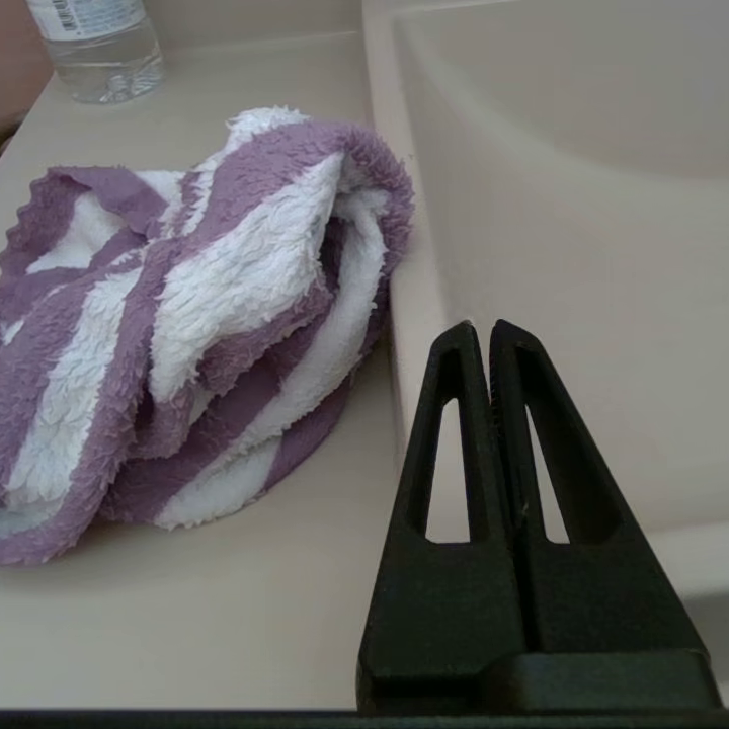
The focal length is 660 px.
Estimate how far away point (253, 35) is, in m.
0.471
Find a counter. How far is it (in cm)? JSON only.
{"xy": [80, 627], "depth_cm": 19.3}
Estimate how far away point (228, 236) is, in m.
0.153
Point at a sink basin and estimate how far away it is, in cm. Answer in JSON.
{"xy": [687, 334], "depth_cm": 32.0}
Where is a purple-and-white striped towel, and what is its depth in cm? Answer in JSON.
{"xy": [182, 324], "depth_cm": 15.2}
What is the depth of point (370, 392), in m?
0.248
